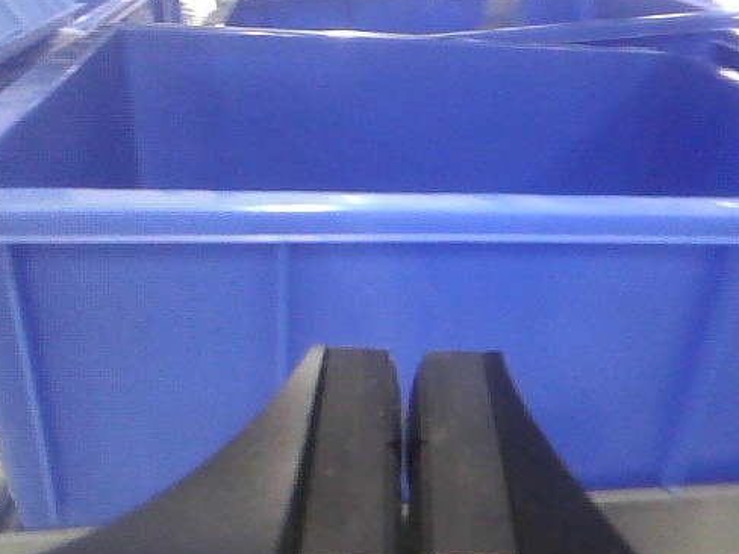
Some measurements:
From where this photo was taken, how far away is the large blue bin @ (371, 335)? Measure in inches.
12.8 inches

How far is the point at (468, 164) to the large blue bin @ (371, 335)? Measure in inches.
13.8 inches

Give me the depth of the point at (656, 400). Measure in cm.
36.6 centimetres

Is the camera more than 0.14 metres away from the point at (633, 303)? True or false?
true

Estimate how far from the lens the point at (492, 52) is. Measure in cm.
60.6 centimetres

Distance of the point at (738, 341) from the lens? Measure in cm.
35.4 centimetres

